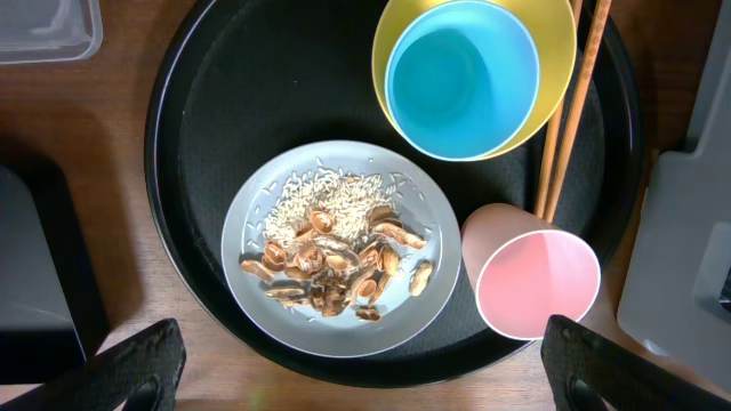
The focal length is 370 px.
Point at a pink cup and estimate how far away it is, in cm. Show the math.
Position in the image: (531, 264)
Opposite edges: (495, 330), (549, 222)
Apparent size = sqrt((549 - 495)**2 + (330 - 222)**2) = 121 px
True size ~ 7.7 cm
Depth = focal length * true size / apparent size = 370 * 7.7 / 121 = 23.5 cm
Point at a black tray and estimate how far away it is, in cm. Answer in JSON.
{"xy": [263, 90], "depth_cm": 26.9}
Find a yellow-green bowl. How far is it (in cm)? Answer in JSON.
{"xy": [552, 41], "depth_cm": 22.1}
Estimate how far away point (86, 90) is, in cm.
26.9
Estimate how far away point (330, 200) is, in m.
0.285
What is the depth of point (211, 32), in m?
0.252
